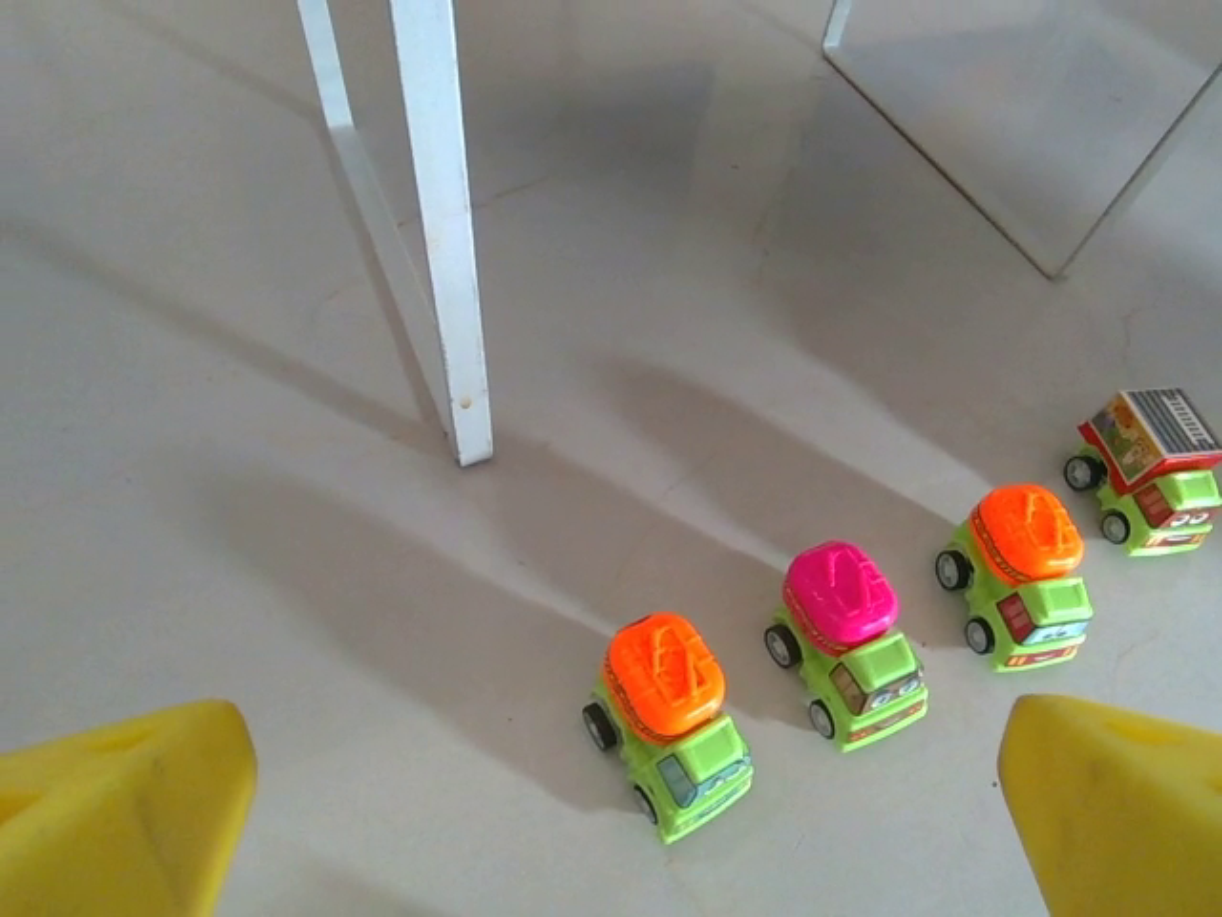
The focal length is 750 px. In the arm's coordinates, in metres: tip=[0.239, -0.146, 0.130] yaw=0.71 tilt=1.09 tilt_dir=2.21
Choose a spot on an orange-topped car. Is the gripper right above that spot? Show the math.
Orange-topped car: pixel (1012, 558)
Where the gripper would land: (566, 874)
Error right in the picture ≈ 0.127 m
Error up in the picture ≈ 0.077 m
Picture right, in the arm's axes = (cos(yaw), sin(yaw)) = (cos(0.71), sin(0.71)) = (0.758, 0.652)
Picture up, in the arm's axes = (-sin(yaw), cos(yaw)) = (-0.652, 0.758)
Move = error right × picture right + error up × picture up = 0.127 × (0.758, 0.652) + 0.077 × (-0.652, 0.758) = (0.046, 0.141) m
Goal = tip + move = (0.239, -0.146) + (0.046, 0.141) = (0.285, -0.005) m
Length of the move = √(0.046² + 0.141²) = 0.148 m
Lined up (within 0.02 m)? 0.148 ≥ 0.02, so no
